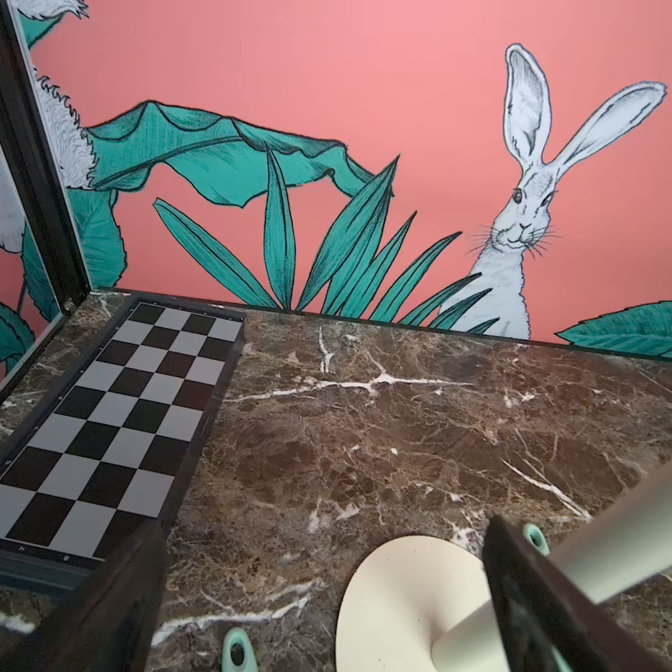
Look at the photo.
Query: How far must the end effector move forward until its tips are level with the chessboard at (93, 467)?
A) 13.1 cm
B) 21.7 cm
Result: A)
Query: Tell me the sideways distance I'd have to cover to line up with the chessboard.
A) left: 15.9 cm
B) right: 15.9 cm
Result: A)
